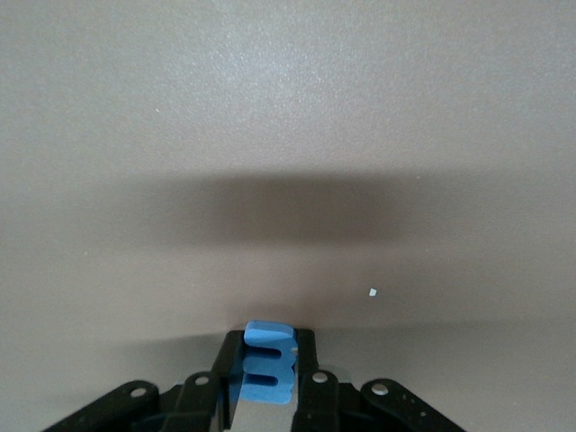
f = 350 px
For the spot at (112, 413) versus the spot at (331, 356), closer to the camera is the spot at (112, 413).
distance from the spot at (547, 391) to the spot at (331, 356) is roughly 0.099 m
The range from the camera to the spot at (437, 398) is 0.160 m.
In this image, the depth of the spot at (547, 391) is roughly 0.157 m.
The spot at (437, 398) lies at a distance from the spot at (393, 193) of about 0.100 m.
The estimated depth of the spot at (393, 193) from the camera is 0.139 m.
